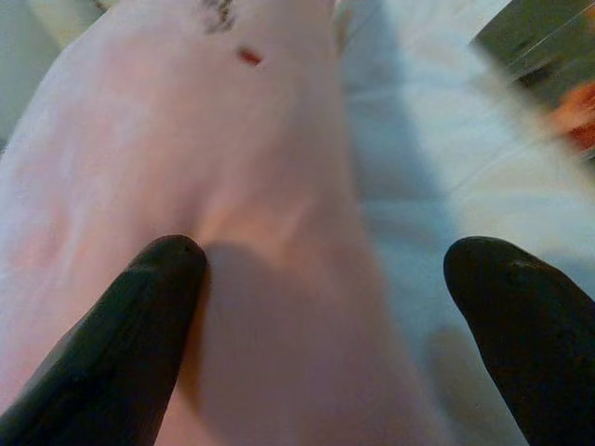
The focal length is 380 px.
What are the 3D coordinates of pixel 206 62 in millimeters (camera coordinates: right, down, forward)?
(-32, -57, 137)

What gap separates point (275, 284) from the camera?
0.320ft

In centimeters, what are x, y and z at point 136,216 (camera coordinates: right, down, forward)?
(-4.7, -0.1, 11.1)

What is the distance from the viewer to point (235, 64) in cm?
13.4

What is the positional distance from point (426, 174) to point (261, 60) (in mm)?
85

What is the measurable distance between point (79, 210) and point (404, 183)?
0.428 ft

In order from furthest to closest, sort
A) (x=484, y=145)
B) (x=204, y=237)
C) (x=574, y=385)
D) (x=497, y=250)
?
1. (x=484, y=145)
2. (x=204, y=237)
3. (x=497, y=250)
4. (x=574, y=385)

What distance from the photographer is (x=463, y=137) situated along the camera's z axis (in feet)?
0.529

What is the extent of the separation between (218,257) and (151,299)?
0.033 metres

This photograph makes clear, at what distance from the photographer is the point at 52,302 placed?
108 millimetres

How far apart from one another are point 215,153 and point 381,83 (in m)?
0.130

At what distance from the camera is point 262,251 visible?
0.100 m

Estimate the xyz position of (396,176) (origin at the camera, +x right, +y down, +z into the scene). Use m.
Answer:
(0.047, -0.021, 0.178)

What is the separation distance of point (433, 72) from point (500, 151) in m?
0.060

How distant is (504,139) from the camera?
0.484ft

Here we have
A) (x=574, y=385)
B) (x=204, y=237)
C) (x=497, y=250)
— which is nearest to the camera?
(x=574, y=385)

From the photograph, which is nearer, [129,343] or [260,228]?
[129,343]

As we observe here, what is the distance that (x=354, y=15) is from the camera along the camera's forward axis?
0.250 metres

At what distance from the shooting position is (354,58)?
23.3 centimetres

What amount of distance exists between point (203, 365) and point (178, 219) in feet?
0.137

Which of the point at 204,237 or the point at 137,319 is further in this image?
the point at 204,237

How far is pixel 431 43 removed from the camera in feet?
0.634

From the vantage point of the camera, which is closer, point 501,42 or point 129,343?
point 129,343
